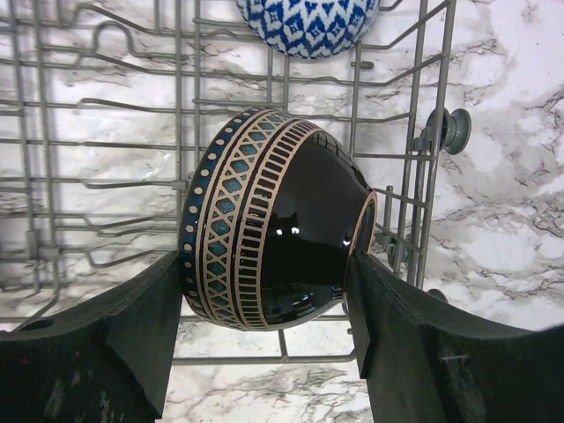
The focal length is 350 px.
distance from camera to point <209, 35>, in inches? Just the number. 10.4
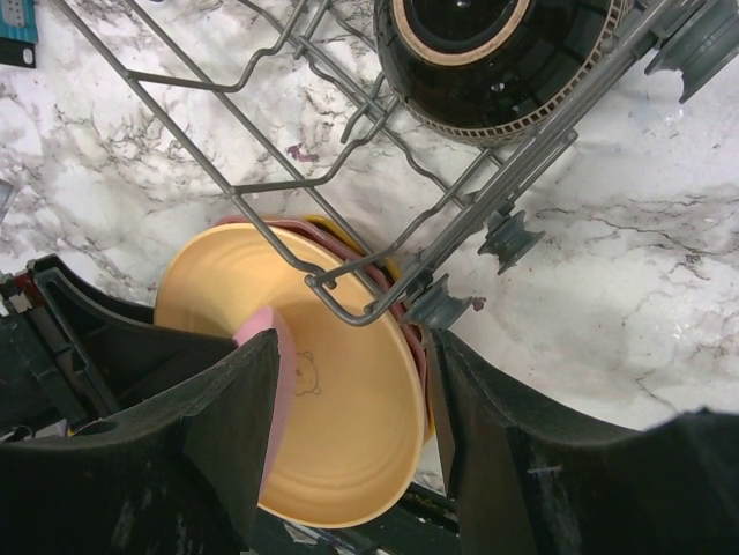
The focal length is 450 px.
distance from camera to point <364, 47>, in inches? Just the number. 10.1
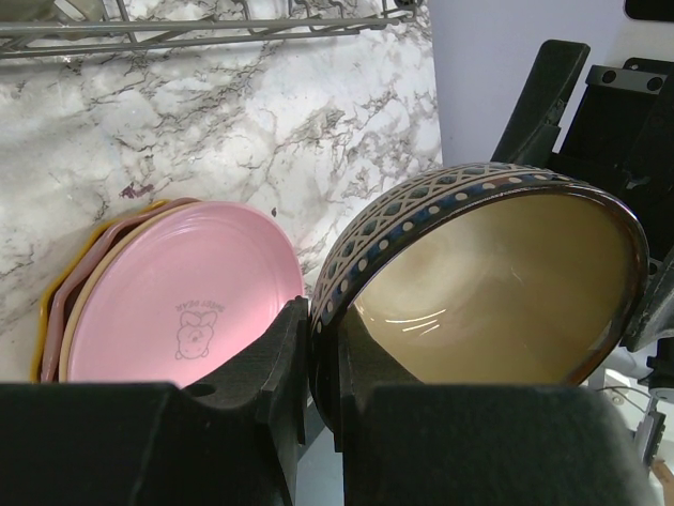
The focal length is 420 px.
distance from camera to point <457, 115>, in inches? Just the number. 30.2
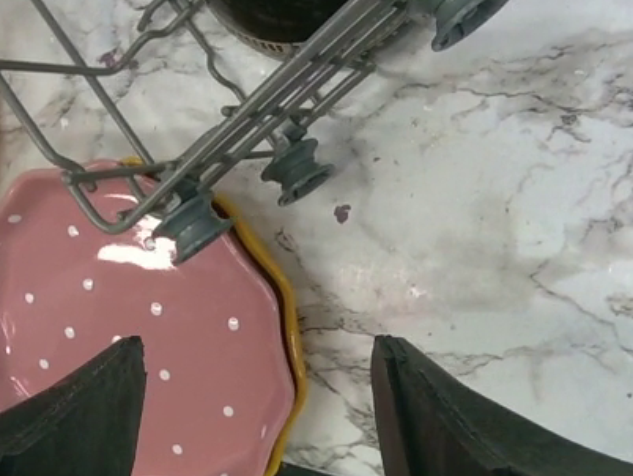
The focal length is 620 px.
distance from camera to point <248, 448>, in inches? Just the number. 12.2
